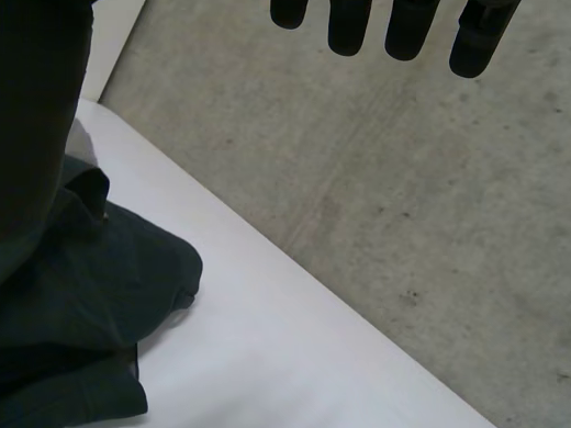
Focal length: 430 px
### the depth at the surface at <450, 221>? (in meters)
0.620

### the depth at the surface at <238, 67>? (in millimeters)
791

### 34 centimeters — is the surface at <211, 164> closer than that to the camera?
No

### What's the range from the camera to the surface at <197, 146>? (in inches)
32.7

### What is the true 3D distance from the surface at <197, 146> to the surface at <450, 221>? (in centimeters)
47.7

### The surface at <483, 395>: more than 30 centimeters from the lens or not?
Yes

